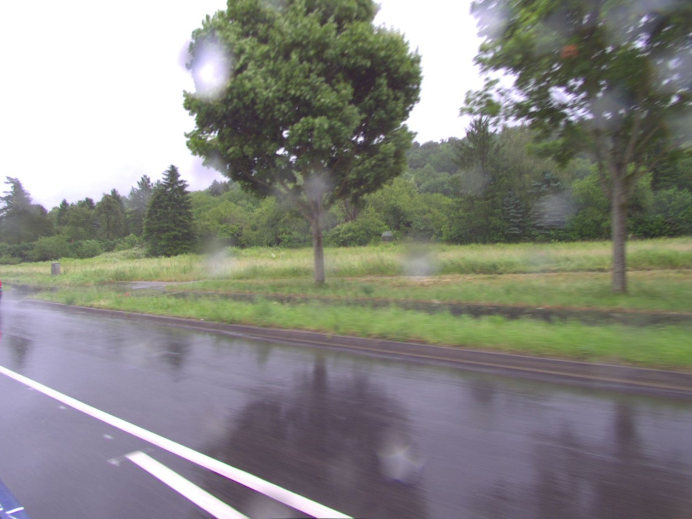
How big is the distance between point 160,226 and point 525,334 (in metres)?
80.5

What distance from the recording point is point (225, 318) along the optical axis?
946cm

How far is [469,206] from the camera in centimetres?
5860

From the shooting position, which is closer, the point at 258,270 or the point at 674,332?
the point at 674,332

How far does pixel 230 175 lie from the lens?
17.0 meters

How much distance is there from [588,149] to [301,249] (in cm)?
5937

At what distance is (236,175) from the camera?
1733 cm

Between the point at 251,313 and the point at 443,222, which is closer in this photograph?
the point at 251,313

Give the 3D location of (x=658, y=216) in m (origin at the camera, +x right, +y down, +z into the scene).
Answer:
(34.31, -4.63, 49.59)

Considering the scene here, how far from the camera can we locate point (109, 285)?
81.2ft

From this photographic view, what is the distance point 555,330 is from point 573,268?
15.7 metres

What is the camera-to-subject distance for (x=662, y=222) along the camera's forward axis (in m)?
49.7

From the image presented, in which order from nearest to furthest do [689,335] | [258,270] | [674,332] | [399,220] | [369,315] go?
[689,335], [674,332], [369,315], [258,270], [399,220]

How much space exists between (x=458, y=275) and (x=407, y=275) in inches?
102

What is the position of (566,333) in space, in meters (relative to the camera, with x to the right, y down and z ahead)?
(3.07, 1.00, 6.23)

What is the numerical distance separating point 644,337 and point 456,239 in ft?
180

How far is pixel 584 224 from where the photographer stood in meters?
53.0

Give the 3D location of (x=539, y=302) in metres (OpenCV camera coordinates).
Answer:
(4.56, 0.99, 10.48)

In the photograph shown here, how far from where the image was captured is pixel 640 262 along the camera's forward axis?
67.0 ft

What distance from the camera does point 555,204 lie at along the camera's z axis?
55.2m

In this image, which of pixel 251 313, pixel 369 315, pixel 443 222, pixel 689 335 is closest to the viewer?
pixel 689 335

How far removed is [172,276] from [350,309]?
63.7 ft

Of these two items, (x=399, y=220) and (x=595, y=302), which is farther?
(x=399, y=220)
